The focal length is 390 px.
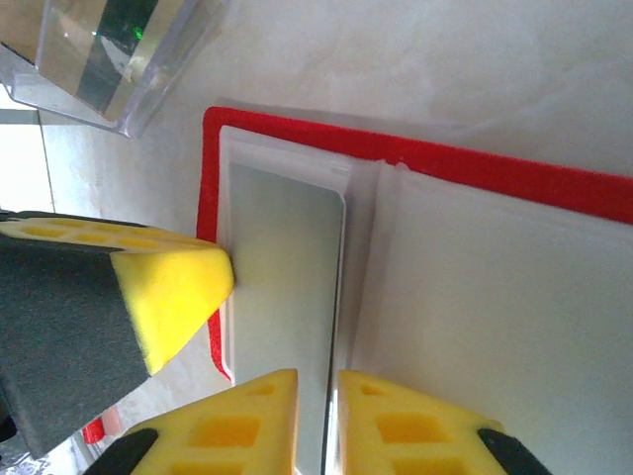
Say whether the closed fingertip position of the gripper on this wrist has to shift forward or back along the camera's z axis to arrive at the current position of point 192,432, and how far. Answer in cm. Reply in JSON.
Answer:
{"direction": "back", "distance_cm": 3.0}

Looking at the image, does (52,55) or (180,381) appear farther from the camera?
(180,381)

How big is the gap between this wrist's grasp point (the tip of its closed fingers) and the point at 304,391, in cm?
2.3

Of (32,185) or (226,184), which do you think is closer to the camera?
(226,184)

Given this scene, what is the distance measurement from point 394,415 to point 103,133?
228 mm

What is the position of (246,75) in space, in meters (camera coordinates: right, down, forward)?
(-0.021, -0.050, 0.117)

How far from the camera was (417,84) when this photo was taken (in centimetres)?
7.8

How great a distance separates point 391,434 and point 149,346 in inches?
2.62

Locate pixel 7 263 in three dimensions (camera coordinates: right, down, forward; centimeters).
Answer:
(-7.0, 0.5, 8.7)

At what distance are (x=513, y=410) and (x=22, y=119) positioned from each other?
0.418 m

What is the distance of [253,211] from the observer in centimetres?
11.8

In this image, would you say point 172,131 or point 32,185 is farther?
point 32,185

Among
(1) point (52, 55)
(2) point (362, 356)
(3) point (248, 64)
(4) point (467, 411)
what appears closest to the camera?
(4) point (467, 411)

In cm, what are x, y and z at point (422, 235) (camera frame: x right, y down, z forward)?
(2.1, -0.1, 7.6)

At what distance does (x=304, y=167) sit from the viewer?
0.098 meters

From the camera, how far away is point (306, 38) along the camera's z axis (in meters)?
0.097

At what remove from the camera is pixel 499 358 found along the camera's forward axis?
0.226ft

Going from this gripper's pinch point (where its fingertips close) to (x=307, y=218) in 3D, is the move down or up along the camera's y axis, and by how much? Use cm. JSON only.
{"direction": "up", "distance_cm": 4.1}

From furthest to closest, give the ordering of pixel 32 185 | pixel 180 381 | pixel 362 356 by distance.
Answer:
pixel 32 185 → pixel 180 381 → pixel 362 356

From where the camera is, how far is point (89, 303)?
0.312ft

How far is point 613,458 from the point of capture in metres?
0.059

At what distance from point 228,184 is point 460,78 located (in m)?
0.077

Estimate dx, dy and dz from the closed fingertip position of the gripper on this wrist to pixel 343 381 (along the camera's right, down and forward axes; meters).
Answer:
(0.005, -0.006, -0.010)

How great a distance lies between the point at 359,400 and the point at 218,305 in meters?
0.065

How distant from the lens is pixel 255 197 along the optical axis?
0.378ft

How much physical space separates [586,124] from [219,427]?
7.9cm

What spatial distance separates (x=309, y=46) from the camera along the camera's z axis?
0.097 metres
